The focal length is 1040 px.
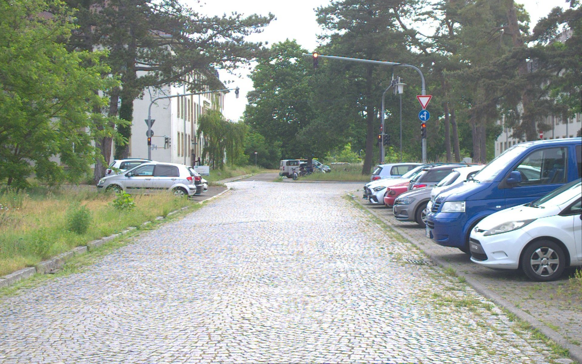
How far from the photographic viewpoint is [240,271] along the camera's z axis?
47.7 ft

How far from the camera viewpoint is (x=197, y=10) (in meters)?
60.9

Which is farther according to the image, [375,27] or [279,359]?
[375,27]

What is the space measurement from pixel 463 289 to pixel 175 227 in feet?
41.3

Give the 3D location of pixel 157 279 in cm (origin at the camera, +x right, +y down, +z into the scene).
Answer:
(-174, 133, 1373)

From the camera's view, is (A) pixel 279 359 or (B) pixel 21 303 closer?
(A) pixel 279 359

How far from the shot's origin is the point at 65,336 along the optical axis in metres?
9.43

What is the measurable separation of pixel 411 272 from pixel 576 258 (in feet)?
8.33

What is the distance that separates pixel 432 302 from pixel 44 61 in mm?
29092

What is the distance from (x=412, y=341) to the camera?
9079mm

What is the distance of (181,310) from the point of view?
35.7ft

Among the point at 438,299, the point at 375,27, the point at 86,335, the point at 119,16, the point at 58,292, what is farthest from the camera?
the point at 375,27

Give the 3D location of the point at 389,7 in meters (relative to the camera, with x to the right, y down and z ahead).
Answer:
(7.58, -12.76, 78.24)

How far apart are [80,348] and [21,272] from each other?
5.95 meters

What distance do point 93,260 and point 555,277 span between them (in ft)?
24.4

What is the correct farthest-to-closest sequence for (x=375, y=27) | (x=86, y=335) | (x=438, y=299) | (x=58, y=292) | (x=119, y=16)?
(x=375, y=27) > (x=119, y=16) > (x=58, y=292) > (x=438, y=299) > (x=86, y=335)

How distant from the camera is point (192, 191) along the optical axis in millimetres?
39461

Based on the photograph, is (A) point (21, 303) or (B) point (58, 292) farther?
(B) point (58, 292)

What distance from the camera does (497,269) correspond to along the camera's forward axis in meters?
14.1

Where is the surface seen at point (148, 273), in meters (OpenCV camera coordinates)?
(-2.00, 1.34, 14.80)

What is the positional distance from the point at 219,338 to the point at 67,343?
4.28ft

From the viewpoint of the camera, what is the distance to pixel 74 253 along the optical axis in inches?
687

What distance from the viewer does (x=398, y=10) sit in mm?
78043
